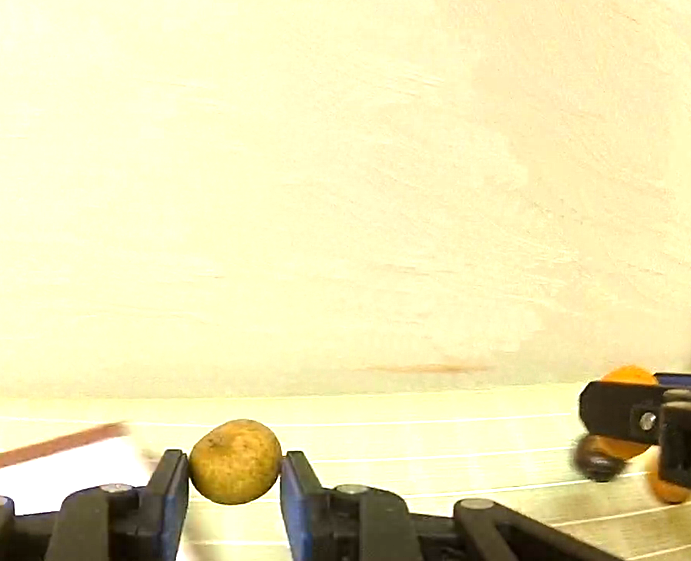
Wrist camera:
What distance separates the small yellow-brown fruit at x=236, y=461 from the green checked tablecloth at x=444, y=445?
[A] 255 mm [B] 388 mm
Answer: A
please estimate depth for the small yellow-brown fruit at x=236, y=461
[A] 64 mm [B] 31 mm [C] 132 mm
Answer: C
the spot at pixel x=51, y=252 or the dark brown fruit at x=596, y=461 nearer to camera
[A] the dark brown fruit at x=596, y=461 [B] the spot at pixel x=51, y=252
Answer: A
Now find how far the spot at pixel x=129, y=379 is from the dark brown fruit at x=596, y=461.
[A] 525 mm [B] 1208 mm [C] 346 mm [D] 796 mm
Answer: C
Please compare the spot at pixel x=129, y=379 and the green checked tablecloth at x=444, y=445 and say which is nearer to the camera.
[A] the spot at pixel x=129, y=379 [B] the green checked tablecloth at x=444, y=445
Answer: B
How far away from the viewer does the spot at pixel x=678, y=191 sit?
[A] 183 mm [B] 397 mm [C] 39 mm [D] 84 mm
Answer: B
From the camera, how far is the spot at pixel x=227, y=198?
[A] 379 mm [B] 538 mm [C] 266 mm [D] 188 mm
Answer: A
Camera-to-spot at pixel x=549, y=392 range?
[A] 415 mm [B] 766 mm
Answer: A
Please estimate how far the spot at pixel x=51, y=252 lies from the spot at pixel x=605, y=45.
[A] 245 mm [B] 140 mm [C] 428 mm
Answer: C
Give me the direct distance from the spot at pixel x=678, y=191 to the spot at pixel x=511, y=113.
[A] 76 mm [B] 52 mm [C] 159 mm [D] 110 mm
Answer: C
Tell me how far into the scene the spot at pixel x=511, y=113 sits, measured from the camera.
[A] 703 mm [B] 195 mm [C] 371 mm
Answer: C
